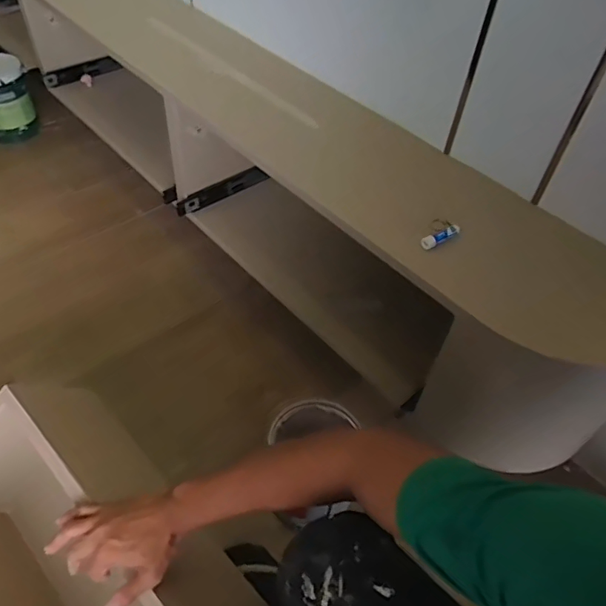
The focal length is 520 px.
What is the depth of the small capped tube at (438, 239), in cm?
76.8
